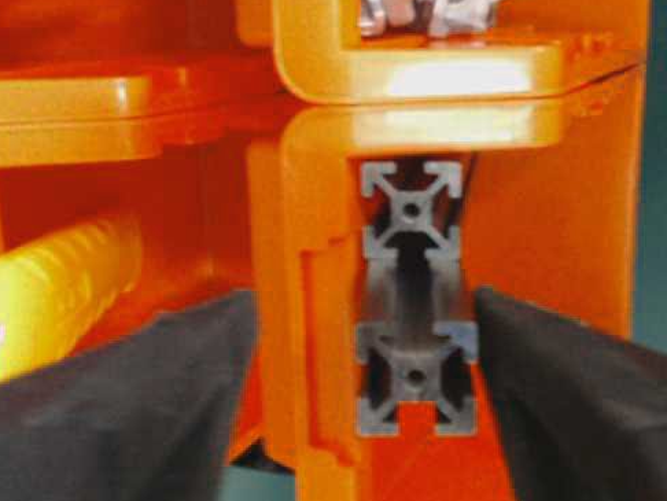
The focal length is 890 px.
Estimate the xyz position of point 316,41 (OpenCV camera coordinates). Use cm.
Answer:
(-0.3, -4.0, 17.2)

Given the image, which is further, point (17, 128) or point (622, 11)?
point (622, 11)

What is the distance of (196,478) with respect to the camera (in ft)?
0.394

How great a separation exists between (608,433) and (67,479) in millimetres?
57

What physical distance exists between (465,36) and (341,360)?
8.6cm

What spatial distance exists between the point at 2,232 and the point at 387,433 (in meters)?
0.130

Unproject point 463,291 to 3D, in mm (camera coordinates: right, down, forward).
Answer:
(24, 8, 162)

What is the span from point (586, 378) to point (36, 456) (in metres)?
0.061

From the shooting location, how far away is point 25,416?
8.7 cm

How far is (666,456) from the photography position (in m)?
0.084

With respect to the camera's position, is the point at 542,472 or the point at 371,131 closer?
the point at 542,472

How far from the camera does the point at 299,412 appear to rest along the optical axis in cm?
19.6

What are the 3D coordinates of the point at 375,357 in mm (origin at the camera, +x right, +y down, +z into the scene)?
(7, 18, 153)

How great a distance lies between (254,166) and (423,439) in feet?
0.293

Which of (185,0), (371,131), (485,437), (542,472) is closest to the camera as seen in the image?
(542,472)

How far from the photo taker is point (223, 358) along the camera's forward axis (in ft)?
0.402

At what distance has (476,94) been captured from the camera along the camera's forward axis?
17.5 cm

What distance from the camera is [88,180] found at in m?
0.287

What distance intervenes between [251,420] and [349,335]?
8.5 centimetres

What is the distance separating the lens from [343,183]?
7.06 inches

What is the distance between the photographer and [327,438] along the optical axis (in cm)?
19.8

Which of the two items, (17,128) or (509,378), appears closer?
(509,378)

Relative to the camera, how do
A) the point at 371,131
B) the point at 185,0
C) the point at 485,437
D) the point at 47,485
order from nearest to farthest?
the point at 47,485 → the point at 371,131 → the point at 485,437 → the point at 185,0
